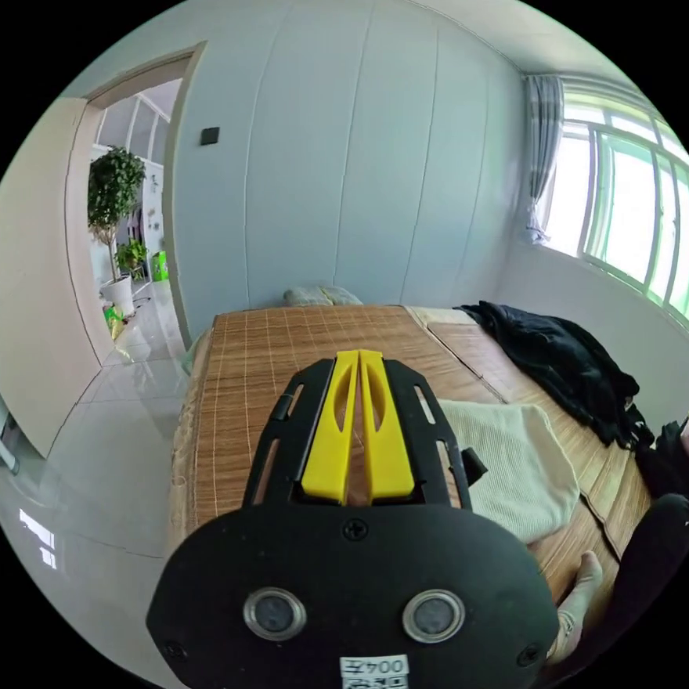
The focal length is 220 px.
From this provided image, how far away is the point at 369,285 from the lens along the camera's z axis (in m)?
2.351

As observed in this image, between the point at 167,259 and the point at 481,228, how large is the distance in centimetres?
347.2

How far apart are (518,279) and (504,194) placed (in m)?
1.229

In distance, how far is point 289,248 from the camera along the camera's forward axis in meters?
1.924

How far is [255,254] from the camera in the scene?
1851 mm

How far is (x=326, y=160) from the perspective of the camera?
157.7 cm

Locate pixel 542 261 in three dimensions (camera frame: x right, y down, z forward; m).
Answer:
(2.639, -1.170, 2.113)

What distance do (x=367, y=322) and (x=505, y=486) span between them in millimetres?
1088

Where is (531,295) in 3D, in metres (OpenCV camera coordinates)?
(2.562, -0.725, 2.351)

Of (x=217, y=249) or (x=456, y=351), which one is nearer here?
(x=456, y=351)

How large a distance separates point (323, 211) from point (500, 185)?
2369 mm

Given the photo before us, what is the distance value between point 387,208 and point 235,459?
7.612 feet

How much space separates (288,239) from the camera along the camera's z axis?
1878mm

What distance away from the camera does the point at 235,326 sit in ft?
3.796

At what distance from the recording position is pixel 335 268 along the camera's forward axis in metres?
2.159

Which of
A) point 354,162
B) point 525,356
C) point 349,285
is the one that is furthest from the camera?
point 349,285

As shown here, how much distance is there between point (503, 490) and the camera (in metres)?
0.420

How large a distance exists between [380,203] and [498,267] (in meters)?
2.070

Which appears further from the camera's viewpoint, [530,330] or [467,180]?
[467,180]

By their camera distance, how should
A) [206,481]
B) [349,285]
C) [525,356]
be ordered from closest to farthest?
[206,481], [525,356], [349,285]

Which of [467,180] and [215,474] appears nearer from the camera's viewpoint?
[215,474]

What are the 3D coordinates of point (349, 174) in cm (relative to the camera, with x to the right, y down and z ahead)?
(2.6, -155.1, 169.4)

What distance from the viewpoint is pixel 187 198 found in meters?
1.386
